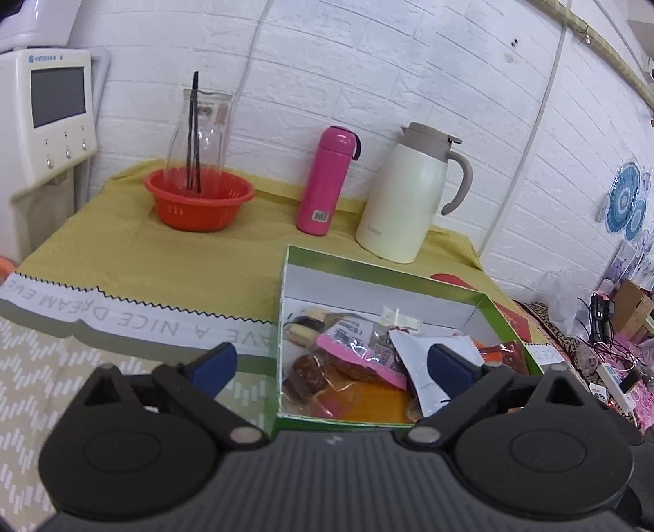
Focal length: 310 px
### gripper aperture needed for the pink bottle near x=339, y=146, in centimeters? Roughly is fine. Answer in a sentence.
The pink bottle near x=339, y=146 is approximately 6 cm in width.

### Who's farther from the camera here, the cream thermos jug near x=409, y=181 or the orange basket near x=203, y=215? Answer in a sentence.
Comparing the orange basket near x=203, y=215 and the cream thermos jug near x=409, y=181, the more distant object is the cream thermos jug.

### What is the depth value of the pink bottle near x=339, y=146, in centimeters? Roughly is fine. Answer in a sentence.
Relative to the camera, the pink bottle near x=339, y=146 sits at a depth of 48 cm.

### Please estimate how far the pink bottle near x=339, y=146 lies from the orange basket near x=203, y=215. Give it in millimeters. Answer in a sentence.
A string stretched from the pink bottle near x=339, y=146 to the orange basket near x=203, y=215 would measure 249 mm.

